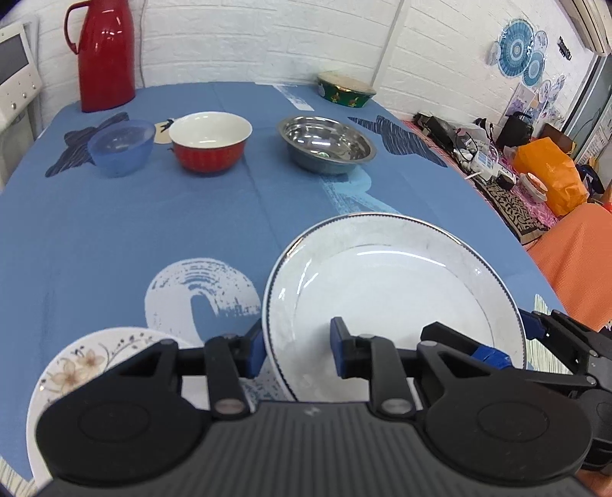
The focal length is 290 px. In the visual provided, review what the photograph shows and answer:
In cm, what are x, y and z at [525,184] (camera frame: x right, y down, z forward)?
(81.9, -27.1, 87.4)

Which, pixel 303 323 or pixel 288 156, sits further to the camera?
pixel 288 156

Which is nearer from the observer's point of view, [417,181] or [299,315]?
[299,315]

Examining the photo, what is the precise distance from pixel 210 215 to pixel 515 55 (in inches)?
56.19

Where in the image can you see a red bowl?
(209, 141)

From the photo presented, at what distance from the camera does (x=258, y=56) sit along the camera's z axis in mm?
604

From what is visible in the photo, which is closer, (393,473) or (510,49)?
(393,473)

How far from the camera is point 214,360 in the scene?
81 mm

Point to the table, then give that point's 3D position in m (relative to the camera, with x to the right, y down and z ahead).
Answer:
[114, 237], at (-0.214, -0.018, 0.248)

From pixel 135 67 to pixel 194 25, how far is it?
0.571ft

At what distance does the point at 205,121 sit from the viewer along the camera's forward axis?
353 mm

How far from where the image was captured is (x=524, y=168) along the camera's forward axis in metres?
1.004

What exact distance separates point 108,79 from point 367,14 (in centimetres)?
68.9

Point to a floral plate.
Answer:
[77,363]

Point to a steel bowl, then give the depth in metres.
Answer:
[327,143], 0.433 metres

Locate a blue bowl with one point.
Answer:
(120,147)

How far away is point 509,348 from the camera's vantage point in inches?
6.11

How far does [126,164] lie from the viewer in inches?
11.59

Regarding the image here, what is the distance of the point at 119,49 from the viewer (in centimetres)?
36.6

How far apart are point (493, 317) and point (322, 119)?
0.388 metres

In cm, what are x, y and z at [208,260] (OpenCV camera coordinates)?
(-10.5, 0.7, 26.4)

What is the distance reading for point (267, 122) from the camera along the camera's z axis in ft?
1.597
